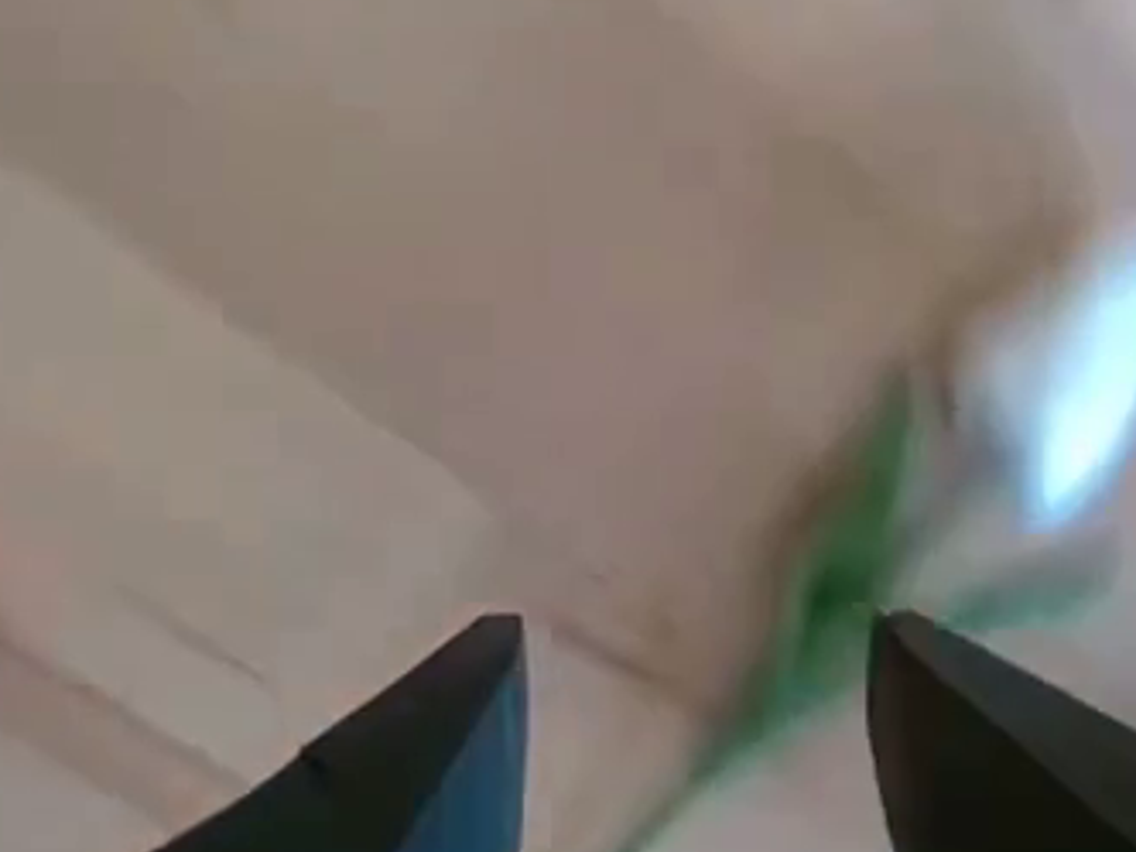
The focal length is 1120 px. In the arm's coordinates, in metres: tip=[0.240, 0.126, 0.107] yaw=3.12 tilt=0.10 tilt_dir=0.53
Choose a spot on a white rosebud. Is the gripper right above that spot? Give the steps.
White rosebud: pixel (1069, 378)
Spot straight below the gripper: (708, 325)
Offset right in the image ~ 0.070 m
Offset up in the image ~ -0.009 m
Image right, in the arm's axes = (cos(yaw), sin(yaw)) = (cos(3.12), sin(3.12)) = (-1.000, 0.022)
Image up, in the arm's axes = (-sin(yaw), cos(yaw)) = (-0.022, -1.000)
Move = offset right * image right + offset up * image up = 0.070 * (-1.000, 0.022) + (-0.009) * (-0.022, -1.000) = (-0.070, 0.011) m
Goal = tip + move = (0.240, 0.126) + (-0.070, 0.011) = (0.170, 0.137) m
Length of the move = sqrt((-0.070)**2 + 0.011**2) = 0.071 m
Lined up (within 0.02 m)? 0.071 >= 0.02, so no
